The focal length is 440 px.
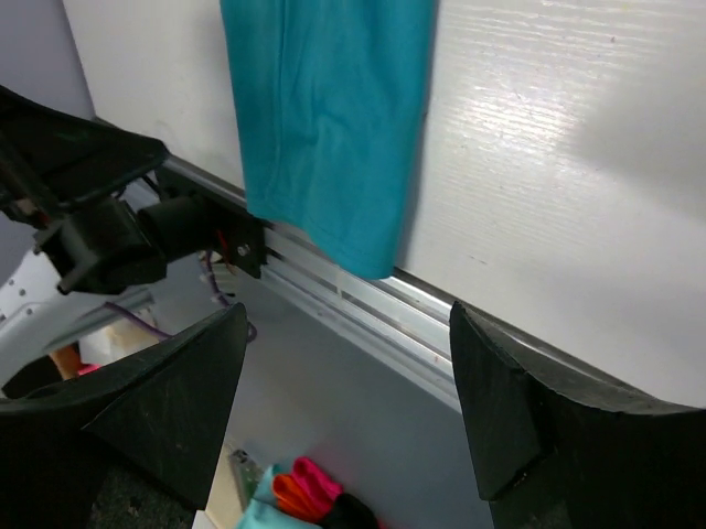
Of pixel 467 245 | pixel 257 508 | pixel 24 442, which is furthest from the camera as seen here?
pixel 257 508

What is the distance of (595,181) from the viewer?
0.655 ft

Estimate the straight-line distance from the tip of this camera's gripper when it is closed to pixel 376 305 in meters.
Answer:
0.195

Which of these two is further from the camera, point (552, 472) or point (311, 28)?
point (311, 28)

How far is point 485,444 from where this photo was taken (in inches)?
4.10

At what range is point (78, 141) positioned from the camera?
0.892ft

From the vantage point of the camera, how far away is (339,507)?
1.636 ft

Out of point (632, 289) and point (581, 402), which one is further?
point (632, 289)

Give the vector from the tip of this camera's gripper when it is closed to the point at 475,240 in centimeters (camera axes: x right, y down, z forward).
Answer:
(7.3, -3.1, 10.8)

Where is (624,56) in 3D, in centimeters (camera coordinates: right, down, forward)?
(10.6, -8.3, 17.3)

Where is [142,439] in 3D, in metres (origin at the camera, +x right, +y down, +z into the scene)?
(-0.041, 0.033, 0.080)

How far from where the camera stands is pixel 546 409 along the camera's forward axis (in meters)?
0.070

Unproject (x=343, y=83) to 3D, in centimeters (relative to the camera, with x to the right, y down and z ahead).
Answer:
(-1.2, -11.3, 27.2)

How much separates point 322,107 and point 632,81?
0.605 ft

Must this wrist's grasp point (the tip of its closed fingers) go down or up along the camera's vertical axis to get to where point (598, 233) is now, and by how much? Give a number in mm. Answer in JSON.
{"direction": "up", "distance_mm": 33}

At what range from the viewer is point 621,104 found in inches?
7.10

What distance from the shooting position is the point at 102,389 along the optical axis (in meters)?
0.077

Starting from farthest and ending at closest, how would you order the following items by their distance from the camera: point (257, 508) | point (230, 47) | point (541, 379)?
point (257, 508) → point (230, 47) → point (541, 379)

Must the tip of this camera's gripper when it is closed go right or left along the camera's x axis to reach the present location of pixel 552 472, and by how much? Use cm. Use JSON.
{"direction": "right", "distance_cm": 3.5}

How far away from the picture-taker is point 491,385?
9.9 cm

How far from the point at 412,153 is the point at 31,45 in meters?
0.568

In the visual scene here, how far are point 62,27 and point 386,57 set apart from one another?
1.785 feet

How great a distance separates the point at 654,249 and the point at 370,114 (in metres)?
0.168

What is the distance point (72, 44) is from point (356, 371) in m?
0.571

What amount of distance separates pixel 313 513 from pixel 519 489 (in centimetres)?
52.6

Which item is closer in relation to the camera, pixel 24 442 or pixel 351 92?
pixel 24 442

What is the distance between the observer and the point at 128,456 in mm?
75
